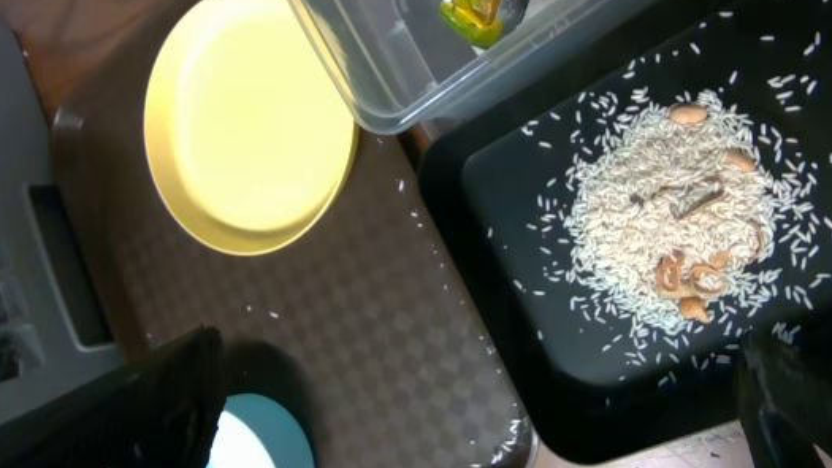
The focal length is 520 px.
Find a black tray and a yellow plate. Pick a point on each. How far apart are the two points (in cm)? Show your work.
Black tray: at (603, 416), depth ≈ 28.6 cm
Yellow plate: at (251, 129), depth ≈ 37.1 cm
Offset across the image ≈ 28.8 cm
Depth offset = 37.1 - 28.6 = 8.5 cm
Total distance = √(offset across the image² + depth offset²) = √(28.8² + 8.5²) = 30.0 cm
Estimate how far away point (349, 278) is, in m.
0.35
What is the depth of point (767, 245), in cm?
25.6
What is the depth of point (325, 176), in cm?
34.9
